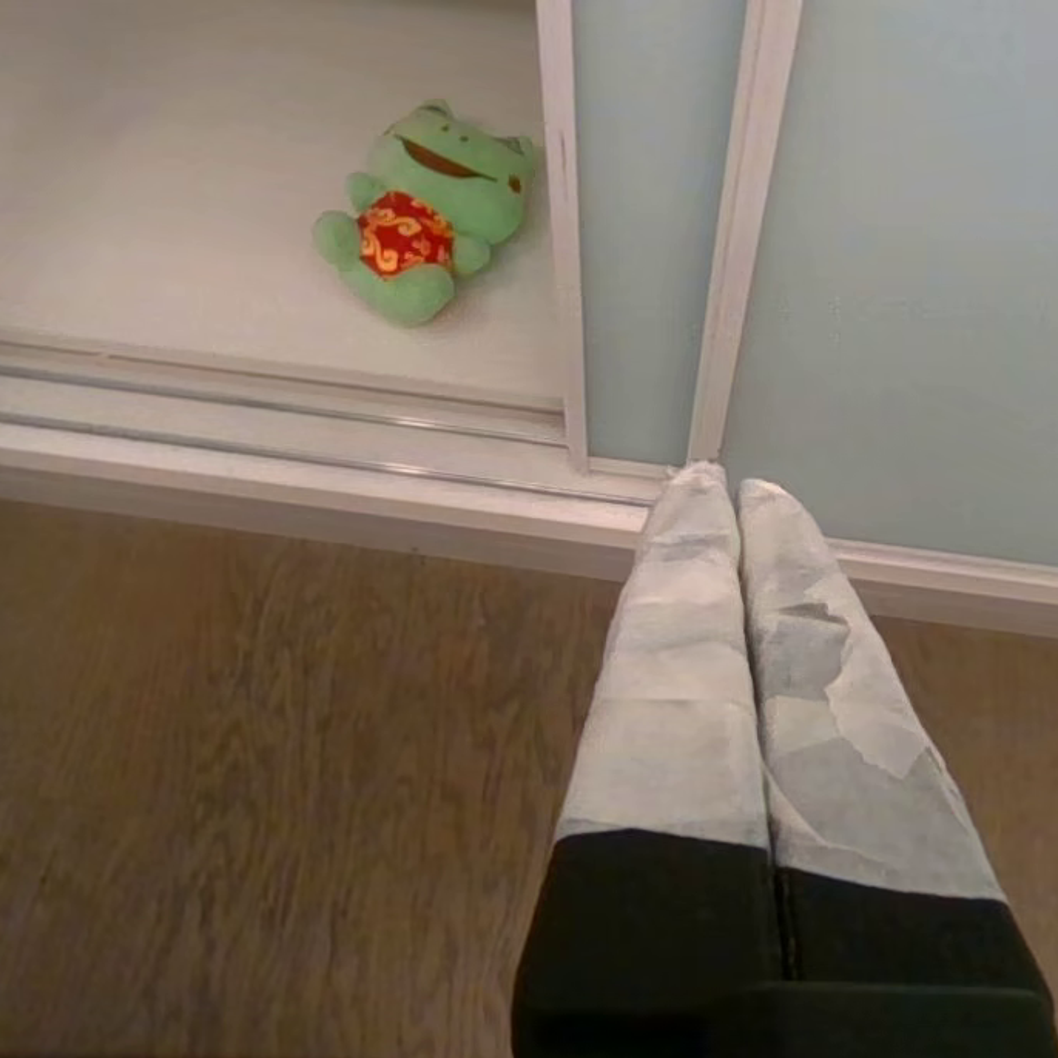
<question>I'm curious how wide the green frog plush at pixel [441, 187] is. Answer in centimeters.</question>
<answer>about 15.8 centimeters</answer>
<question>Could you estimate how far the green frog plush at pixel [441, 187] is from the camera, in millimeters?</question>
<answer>about 730 millimeters</answer>
